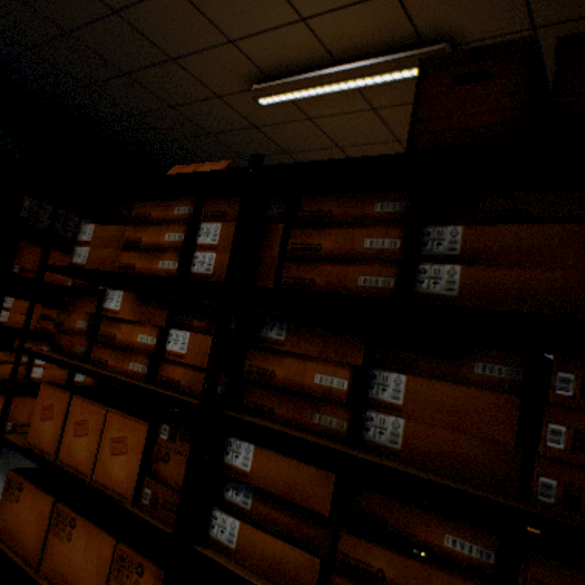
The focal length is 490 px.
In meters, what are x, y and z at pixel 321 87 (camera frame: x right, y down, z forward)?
(0.16, -1.28, 3.09)

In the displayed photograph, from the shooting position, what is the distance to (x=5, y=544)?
2.03 meters

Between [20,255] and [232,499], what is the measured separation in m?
3.10

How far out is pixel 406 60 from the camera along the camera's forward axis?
9.16ft

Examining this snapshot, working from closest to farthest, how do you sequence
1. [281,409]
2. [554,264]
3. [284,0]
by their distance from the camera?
[554,264] < [281,409] < [284,0]

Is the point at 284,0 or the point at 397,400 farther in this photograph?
the point at 284,0

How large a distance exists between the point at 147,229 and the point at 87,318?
1.75ft

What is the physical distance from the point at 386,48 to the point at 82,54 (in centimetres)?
206

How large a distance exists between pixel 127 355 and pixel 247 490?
0.76 m

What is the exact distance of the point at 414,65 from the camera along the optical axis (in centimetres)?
278

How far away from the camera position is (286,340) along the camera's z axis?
1.63 m

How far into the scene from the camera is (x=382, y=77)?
292cm

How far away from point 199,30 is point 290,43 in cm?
55

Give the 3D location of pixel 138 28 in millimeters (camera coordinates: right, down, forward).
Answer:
(-957, -1633, 2887)

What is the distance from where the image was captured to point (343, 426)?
148 cm

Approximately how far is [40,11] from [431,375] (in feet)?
10.2

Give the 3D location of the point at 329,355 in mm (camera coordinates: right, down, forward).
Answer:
(101, 190, 1538)

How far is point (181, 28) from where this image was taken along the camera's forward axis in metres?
2.84

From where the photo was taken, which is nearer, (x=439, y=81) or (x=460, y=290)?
(x=460, y=290)

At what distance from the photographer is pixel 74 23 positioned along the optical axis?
9.53ft

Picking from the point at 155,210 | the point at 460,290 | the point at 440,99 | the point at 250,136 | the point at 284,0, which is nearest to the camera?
the point at 460,290

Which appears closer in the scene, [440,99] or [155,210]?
[440,99]

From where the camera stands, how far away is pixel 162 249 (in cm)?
193
